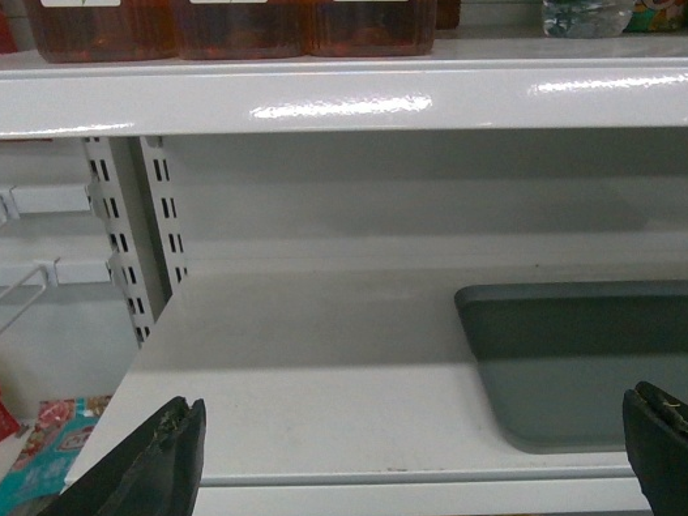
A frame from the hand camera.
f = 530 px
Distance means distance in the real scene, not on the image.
(1) how far apart pixel 389,244 and pixel 127,325
Roughly is fine.
Solution: 383 mm.
(2) how far apart pixel 487,281 and pixel 483,353
Roughly is fine.
Solution: 152 mm.
(3) how far apart pixel 92,188 and pixel 453,486
Roughly is fine.
Solution: 526 mm.
(4) How far does the camera sit from pixel 453,486? Roughly is fine.
Solution: 386 mm.
